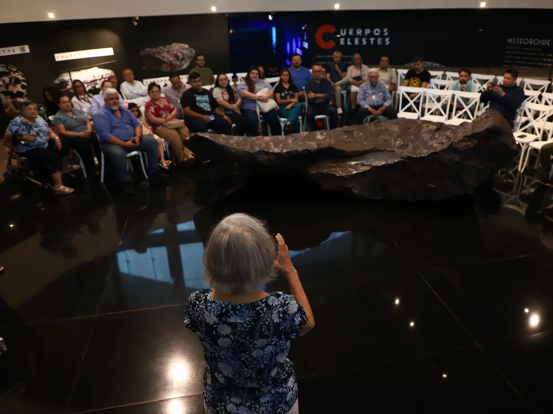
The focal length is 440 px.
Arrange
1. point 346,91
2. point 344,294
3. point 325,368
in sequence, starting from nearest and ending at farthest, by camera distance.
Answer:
point 325,368 → point 344,294 → point 346,91

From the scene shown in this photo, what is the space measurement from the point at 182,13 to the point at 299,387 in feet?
20.4

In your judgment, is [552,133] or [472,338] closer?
[472,338]

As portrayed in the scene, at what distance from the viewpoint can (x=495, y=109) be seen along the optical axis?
16.4 ft

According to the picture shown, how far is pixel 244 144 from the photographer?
4.19m

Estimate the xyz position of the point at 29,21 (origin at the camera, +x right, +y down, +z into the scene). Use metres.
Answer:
(-3.40, -2.56, 6.11)

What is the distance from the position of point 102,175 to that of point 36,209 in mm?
851

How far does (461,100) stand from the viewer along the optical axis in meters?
5.77

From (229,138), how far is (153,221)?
1.07 m

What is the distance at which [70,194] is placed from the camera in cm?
473

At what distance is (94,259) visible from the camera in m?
3.45

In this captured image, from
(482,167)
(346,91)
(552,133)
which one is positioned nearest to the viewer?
(482,167)

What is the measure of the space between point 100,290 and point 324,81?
14.3 ft

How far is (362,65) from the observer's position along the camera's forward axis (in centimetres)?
685

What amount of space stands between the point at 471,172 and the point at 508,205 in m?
0.51

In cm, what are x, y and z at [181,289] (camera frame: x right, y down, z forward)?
(-65, 57, 301)

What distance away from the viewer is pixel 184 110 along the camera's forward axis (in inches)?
216

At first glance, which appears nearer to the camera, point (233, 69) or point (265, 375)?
point (265, 375)

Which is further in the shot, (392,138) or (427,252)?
(392,138)

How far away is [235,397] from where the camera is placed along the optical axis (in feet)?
4.36

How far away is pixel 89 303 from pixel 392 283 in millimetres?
2043

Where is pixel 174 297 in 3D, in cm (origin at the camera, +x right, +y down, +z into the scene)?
(-68, 61, 294)

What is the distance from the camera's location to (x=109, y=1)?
6.47 metres
